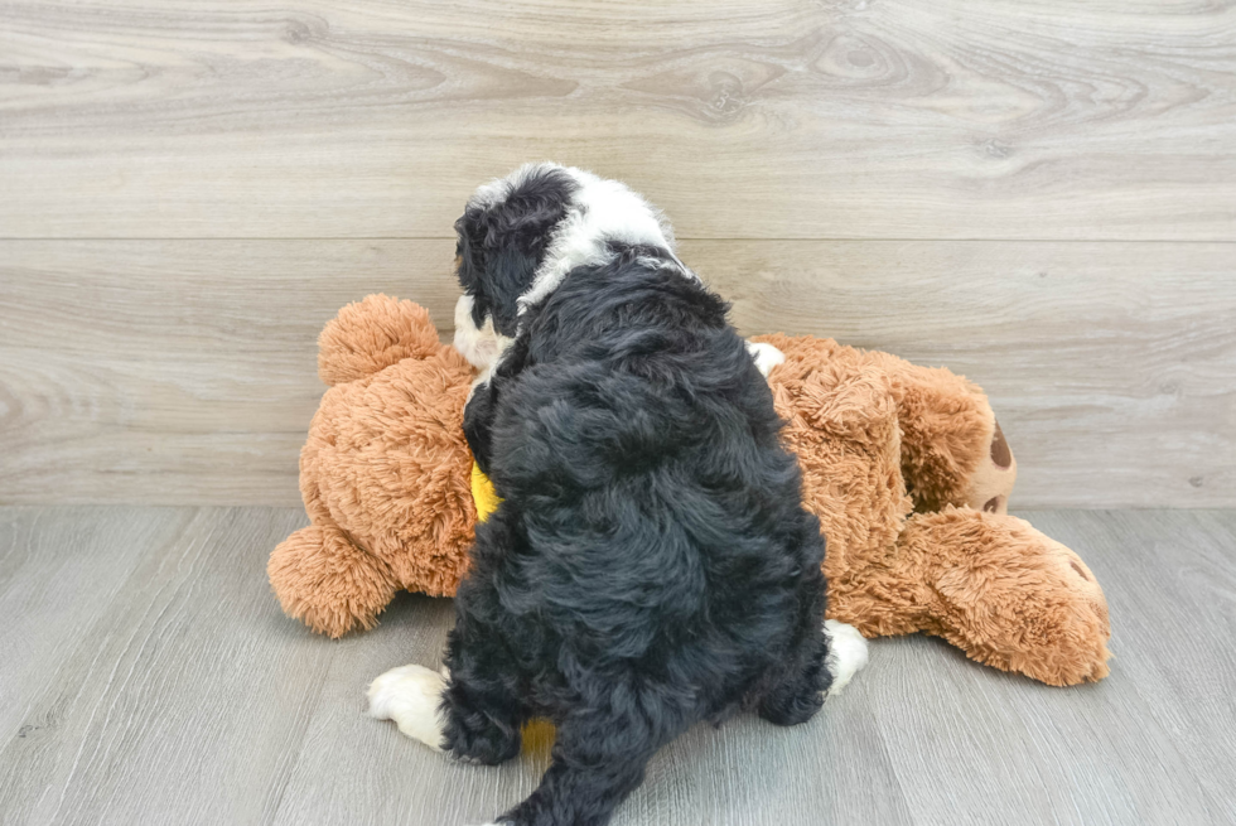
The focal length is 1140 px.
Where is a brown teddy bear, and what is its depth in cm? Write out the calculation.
Pixel: (849, 453)
Opposite edges: (307, 453), (1089, 573)
Size in the image = √((1089 − 307)² + (573 − 453)²) = 791 px
Actual size ≈ 48.0 cm
Distance from the camera = focal length × actual size / size in the image = 1140 × 48.0 / 791 = 69.2 cm
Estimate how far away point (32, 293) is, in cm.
78.7
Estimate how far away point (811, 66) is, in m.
0.724
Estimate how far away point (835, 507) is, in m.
0.679
